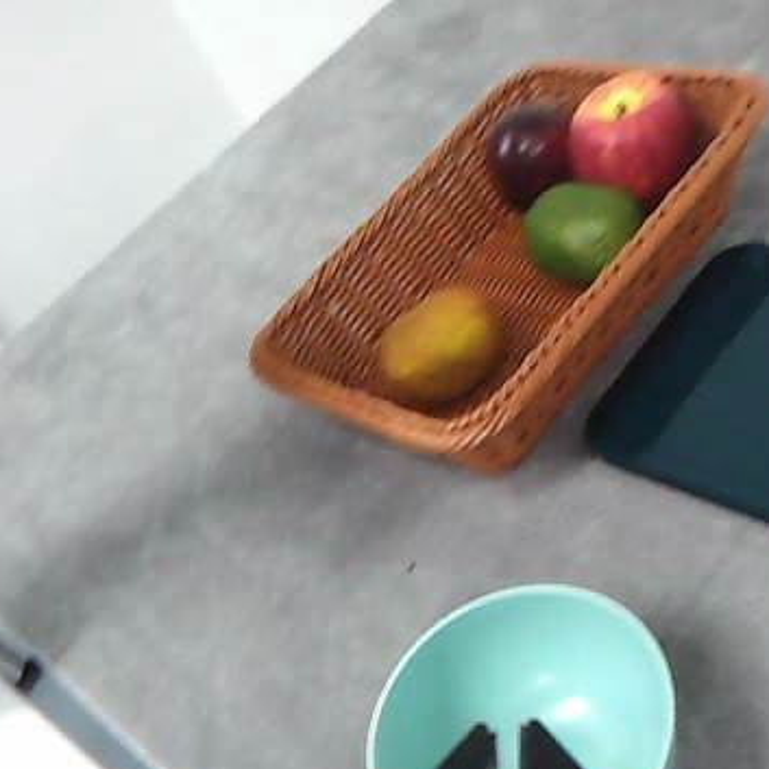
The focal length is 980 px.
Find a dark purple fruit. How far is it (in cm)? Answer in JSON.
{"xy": [530, 153], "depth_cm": 57.5}
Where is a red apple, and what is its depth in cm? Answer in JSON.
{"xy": [630, 131], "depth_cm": 53.6}
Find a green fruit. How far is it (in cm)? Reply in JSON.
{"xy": [580, 223], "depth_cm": 53.1}
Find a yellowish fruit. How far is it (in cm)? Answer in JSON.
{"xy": [436, 343], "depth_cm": 52.3}
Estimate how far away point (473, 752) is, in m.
0.112
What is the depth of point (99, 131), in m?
1.398
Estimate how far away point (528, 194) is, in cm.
59.3
